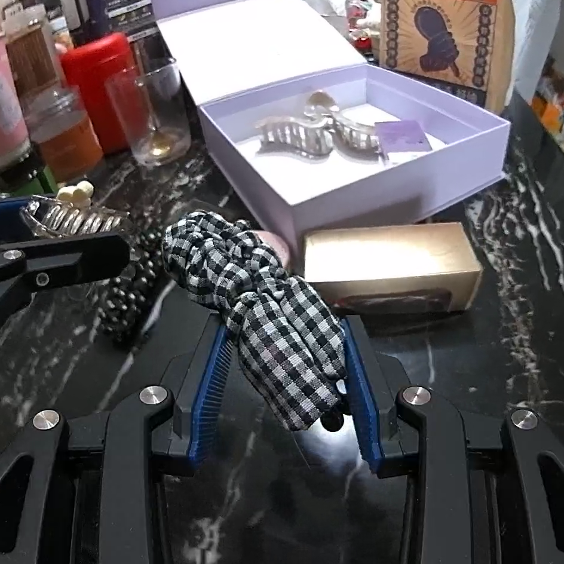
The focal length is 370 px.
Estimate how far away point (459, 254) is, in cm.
19.4
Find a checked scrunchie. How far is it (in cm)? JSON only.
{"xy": [269, 298], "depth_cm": 11.2}
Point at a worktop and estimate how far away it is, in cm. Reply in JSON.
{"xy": [532, 358], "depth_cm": 17.2}
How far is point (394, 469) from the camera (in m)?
0.065
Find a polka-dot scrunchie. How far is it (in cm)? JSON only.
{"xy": [132, 286], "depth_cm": 23.4}
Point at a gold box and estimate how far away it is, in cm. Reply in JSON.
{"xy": [392, 259], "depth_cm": 19.8}
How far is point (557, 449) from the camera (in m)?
0.051
